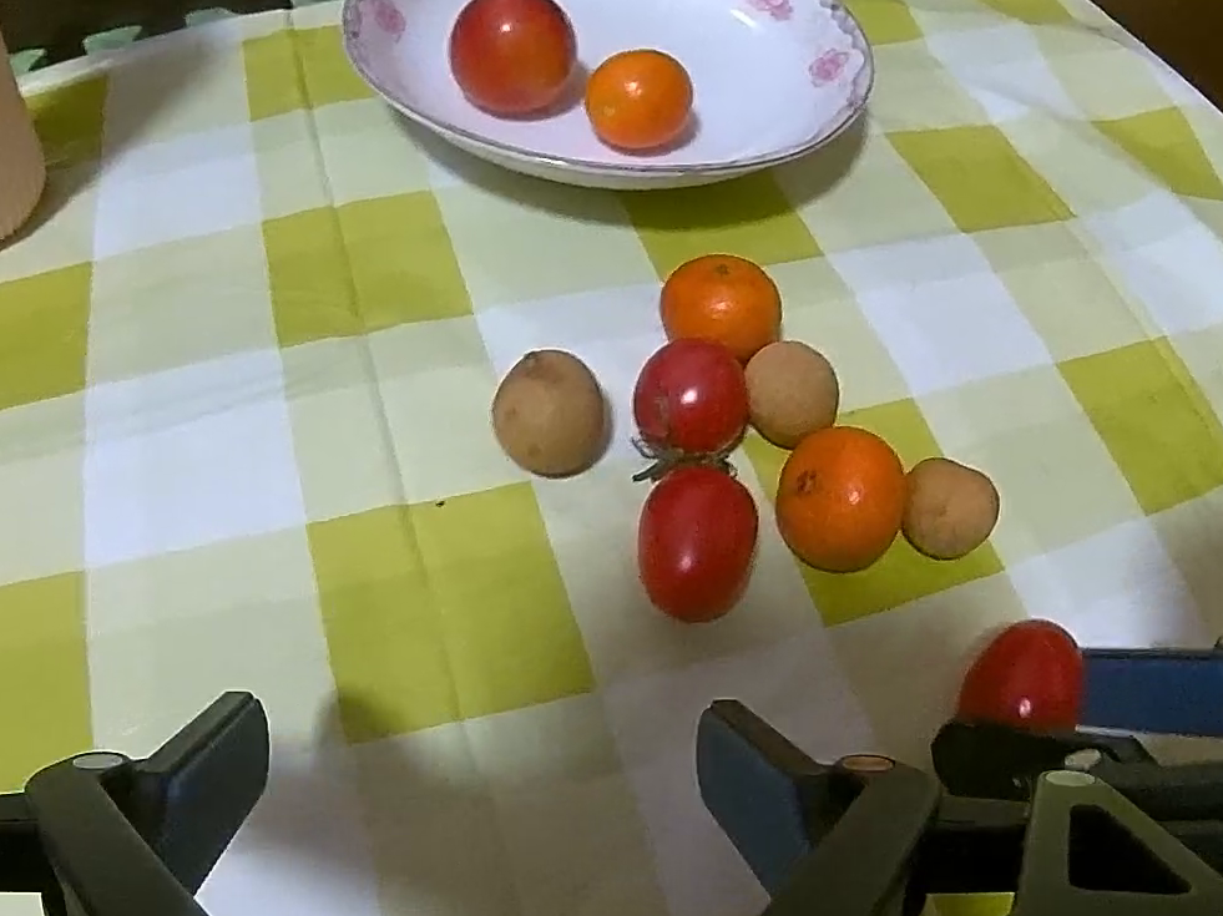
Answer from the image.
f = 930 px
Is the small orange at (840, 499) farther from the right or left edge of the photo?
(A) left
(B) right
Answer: (A)
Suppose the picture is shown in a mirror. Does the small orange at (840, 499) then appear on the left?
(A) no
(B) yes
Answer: (B)
